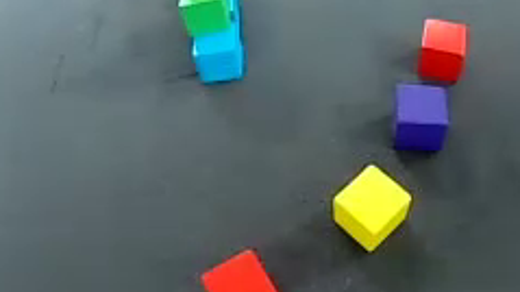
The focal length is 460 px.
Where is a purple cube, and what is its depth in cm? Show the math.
Pixel: (421, 103)
Edges: (421, 86), (421, 149)
Span in pixels = 149 - 86 = 63 px
Actual span: about 3.9 cm
Distance from the camera = focal length * actual span / span in pixels = 460 * 3.9 / 63 = 28.5 cm
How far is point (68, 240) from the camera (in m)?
0.27
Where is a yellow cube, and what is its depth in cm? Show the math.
Pixel: (366, 210)
Edges: (348, 183), (392, 227)
Span in pixels = sqrt((392 - 348)^2 + (227 - 183)^2) = 62 px
Actual span: about 3.4 cm
Distance from the camera = focal length * actual span / span in pixels = 460 * 3.4 / 62 = 25.2 cm
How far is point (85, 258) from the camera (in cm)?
26.7
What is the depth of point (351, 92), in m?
0.31
